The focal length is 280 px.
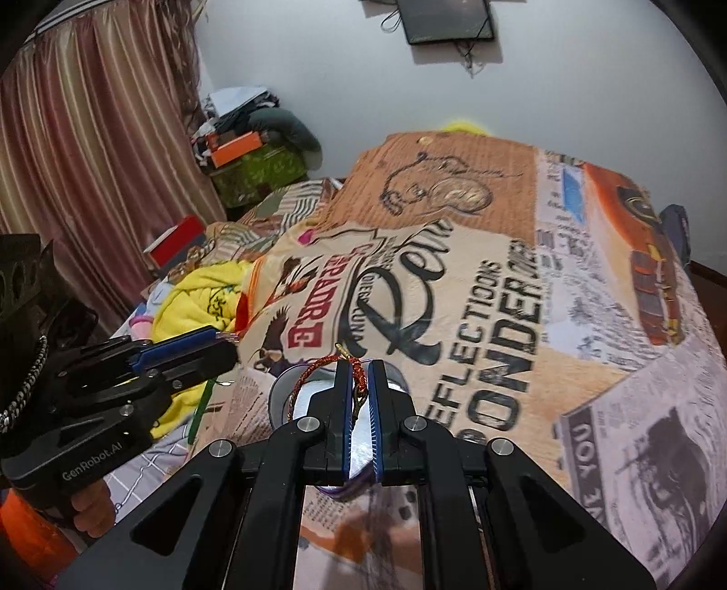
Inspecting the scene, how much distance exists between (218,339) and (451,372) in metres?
0.171

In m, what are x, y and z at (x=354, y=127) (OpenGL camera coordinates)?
(0.001, 0.968, -1.359)

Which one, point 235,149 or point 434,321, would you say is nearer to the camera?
point 434,321

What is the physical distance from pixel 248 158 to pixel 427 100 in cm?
98.4

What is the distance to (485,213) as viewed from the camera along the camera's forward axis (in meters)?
0.437

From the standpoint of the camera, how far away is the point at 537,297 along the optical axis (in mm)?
227

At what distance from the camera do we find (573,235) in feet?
1.185

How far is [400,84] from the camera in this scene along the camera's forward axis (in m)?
1.060

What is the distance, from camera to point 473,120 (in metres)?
1.038

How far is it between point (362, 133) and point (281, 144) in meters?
0.482

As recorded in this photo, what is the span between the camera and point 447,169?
1.803ft

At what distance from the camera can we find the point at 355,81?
3.748 feet

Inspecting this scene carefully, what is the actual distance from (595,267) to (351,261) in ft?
1.201

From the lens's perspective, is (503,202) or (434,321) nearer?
(434,321)

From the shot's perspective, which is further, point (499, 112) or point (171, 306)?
point (499, 112)

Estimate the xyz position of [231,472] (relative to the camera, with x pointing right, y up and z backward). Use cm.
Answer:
(-3.2, -4.5, -5.8)

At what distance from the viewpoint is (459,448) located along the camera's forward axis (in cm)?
7.0
